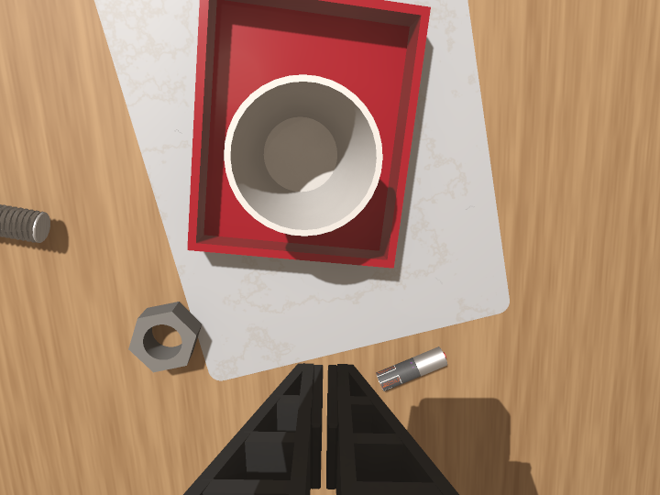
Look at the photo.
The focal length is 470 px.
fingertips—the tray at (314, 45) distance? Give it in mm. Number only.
249
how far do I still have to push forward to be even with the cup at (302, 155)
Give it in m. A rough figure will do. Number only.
0.22
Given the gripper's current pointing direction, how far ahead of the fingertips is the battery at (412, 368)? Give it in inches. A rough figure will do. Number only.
8
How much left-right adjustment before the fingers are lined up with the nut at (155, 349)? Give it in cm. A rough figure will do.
12 to the left
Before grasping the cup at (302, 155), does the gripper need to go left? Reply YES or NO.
YES
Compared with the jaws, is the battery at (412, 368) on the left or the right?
right
